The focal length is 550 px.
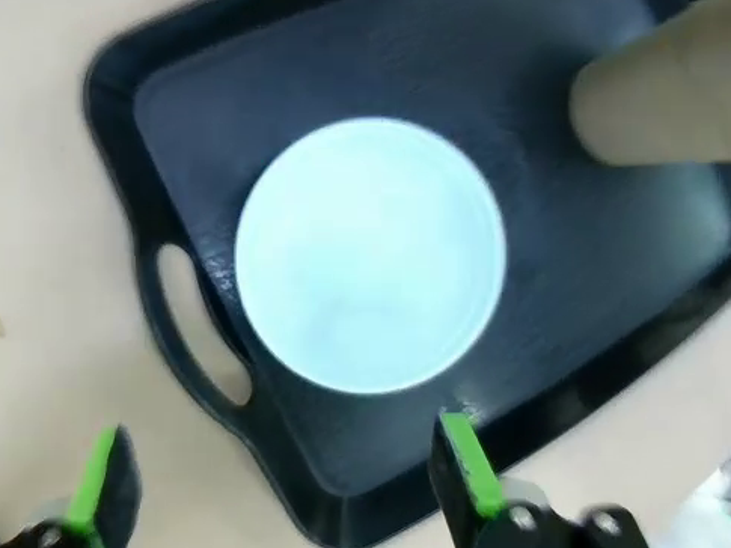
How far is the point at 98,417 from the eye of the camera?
253mm

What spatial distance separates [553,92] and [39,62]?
0.29 meters

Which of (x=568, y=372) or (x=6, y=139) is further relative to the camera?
(x=568, y=372)

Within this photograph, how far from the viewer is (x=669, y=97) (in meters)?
0.22

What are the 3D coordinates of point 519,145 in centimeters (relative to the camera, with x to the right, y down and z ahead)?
(8.9, -7.4, 30.1)

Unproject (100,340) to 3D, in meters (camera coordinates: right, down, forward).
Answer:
(-0.133, 0.034, 0.251)

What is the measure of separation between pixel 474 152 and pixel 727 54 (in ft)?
0.49

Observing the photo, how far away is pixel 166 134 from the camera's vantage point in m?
0.25

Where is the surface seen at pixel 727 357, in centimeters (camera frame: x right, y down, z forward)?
(29.1, 6.5, 36.9)

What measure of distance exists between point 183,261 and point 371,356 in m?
0.10

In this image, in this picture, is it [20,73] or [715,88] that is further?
[20,73]

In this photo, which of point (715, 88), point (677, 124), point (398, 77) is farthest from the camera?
point (398, 77)

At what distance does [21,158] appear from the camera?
0.23 m

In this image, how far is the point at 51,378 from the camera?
24.5 centimetres

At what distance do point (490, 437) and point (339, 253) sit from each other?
0.15 meters

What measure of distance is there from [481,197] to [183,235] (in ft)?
0.47

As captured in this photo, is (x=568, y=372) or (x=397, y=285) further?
(x=568, y=372)

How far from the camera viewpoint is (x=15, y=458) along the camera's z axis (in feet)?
0.79

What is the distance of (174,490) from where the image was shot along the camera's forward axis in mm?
265

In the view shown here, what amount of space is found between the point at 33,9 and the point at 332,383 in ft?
0.82

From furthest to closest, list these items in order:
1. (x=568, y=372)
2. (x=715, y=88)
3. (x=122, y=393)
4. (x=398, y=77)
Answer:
(x=568, y=372) → (x=398, y=77) → (x=122, y=393) → (x=715, y=88)

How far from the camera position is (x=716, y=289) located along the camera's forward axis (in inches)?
13.18

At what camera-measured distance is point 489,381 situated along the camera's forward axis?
0.30 m
